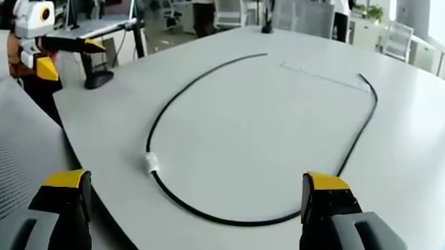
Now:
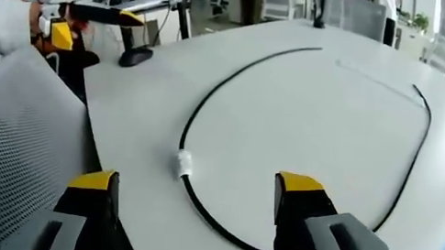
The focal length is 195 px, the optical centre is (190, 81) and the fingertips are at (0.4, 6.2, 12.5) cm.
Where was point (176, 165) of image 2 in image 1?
[145, 165]
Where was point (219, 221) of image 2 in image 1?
[187, 202]
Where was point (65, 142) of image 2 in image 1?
[52, 160]
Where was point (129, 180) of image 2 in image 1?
[110, 180]
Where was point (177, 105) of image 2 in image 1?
[140, 117]
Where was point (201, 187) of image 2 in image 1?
[168, 178]
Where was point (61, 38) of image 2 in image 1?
[49, 72]
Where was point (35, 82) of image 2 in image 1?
[19, 111]
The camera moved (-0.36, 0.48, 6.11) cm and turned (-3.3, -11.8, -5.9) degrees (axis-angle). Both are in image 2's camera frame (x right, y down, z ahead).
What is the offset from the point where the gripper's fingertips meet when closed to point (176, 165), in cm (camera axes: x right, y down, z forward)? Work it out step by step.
In image 1: (145, 165)
Lens distortion: too large to triangulate
Estimated depth ~ 20.8 cm
Right of the camera ~ -1.6 cm
Down from the camera ~ 9.7 cm
Offset = (right, down, depth) - fingertips = (-1.6, 9.7, 20.8) - (0.4, 6.2, 12.5) = (-2.0, 3.5, 8.3) cm
Would the fingertips close on that exact spot? no
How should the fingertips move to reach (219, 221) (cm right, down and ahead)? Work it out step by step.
In image 1: (187, 202)
Lens distortion: too large to triangulate
Estimated depth ~ 14.3 cm
Right of the camera ~ 2.7 cm
Down from the camera ~ 12.8 cm
Offset = (right, down, depth) - fingertips = (2.7, 12.8, 14.3) - (0.4, 6.2, 12.5) = (2.3, 6.6, 1.8) cm
Would the fingertips close on that exact spot? no
